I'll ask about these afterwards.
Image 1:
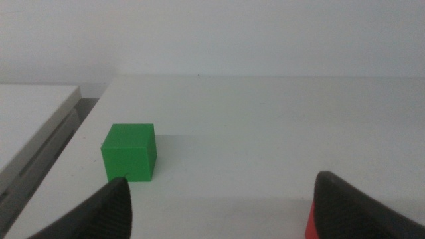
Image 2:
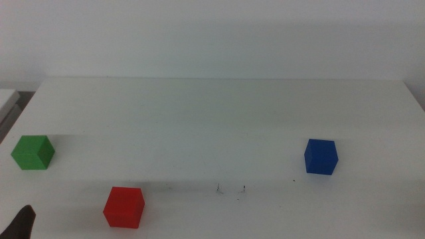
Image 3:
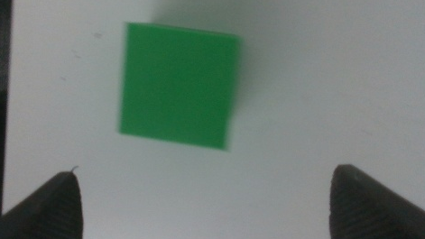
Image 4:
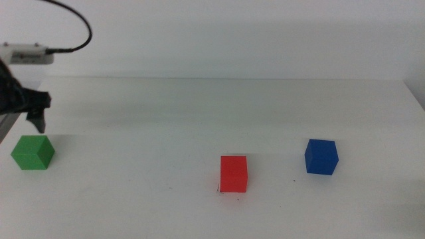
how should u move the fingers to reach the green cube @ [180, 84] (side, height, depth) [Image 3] 1.0 centimetres left, 0.8 centimetres up, 7.3 centimetres forward
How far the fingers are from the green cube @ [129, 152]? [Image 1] 24.4 centimetres
